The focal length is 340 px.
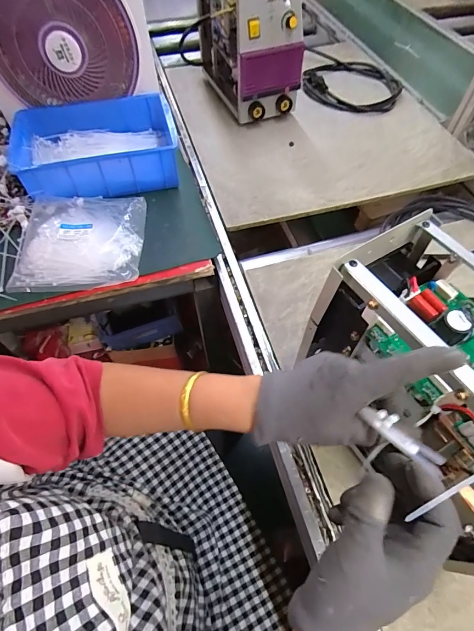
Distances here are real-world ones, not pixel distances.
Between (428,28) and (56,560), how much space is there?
6.307 feet

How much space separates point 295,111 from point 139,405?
0.83 m

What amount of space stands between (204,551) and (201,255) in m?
0.48

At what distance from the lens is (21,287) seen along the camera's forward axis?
567mm

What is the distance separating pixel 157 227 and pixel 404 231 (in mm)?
440

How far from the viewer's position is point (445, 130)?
84.3 cm

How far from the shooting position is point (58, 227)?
60.2 cm

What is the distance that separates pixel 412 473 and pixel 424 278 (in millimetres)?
202

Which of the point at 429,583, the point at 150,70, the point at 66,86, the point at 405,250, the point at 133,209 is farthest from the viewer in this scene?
the point at 150,70

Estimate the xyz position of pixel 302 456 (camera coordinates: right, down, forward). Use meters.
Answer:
(0.088, 0.190, 0.448)

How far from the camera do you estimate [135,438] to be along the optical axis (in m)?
0.59

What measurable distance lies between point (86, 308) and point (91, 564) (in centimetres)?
41.0

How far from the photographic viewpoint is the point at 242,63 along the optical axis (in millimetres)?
765

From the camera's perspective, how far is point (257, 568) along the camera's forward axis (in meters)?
0.54

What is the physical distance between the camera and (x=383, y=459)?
282mm

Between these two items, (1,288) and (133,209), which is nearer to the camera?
(1,288)

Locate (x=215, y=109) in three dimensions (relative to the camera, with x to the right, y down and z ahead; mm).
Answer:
(-55, -542, 951)

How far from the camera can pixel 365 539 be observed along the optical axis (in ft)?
0.76

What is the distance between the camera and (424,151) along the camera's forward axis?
2.668 feet

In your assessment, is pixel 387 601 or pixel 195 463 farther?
pixel 195 463

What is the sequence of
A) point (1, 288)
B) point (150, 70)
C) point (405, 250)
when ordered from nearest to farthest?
1. point (405, 250)
2. point (1, 288)
3. point (150, 70)

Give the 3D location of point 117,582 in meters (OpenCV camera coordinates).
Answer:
(-0.103, 0.231, 0.284)

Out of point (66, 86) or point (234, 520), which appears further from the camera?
point (66, 86)
